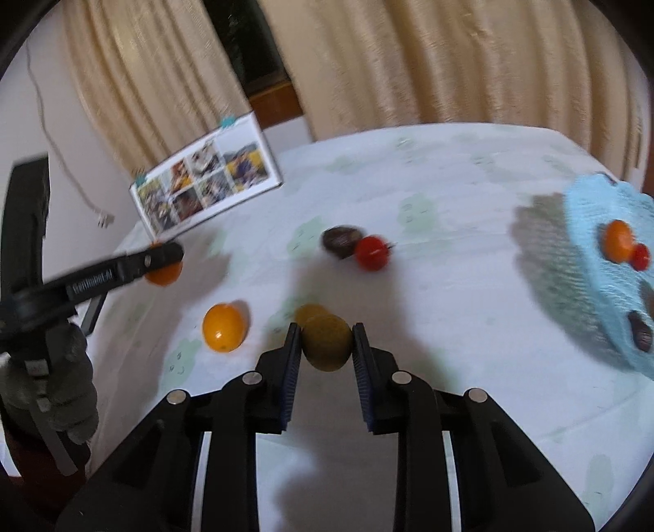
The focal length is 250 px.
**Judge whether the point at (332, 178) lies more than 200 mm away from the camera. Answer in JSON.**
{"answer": true}

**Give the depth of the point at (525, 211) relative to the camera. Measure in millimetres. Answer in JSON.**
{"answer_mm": 195}

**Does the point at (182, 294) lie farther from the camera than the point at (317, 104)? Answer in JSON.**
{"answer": false}

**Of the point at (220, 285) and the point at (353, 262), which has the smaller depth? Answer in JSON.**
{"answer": "point at (353, 262)"}

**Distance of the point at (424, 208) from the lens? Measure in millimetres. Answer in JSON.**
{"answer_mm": 247}

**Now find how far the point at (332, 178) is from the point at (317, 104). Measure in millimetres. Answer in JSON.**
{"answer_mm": 361}

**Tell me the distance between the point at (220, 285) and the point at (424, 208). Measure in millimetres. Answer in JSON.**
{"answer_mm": 238}

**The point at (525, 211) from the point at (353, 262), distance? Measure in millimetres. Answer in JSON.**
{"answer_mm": 194}

